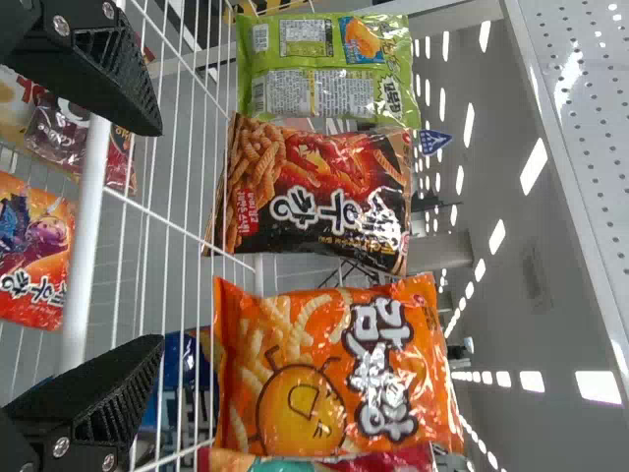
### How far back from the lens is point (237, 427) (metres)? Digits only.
0.313

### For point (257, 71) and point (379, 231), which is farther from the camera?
point (257, 71)

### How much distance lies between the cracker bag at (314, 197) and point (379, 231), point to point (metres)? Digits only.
0.077

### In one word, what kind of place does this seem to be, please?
Store

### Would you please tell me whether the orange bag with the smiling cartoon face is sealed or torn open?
It appears to be sealed.

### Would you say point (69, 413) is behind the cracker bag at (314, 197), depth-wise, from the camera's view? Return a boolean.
false

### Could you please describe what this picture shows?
Several colourful snack bags with Korean writing are seen on a white wire rack, with black gripper fingers at the left edge and rows of bright ceiling lights in the background.

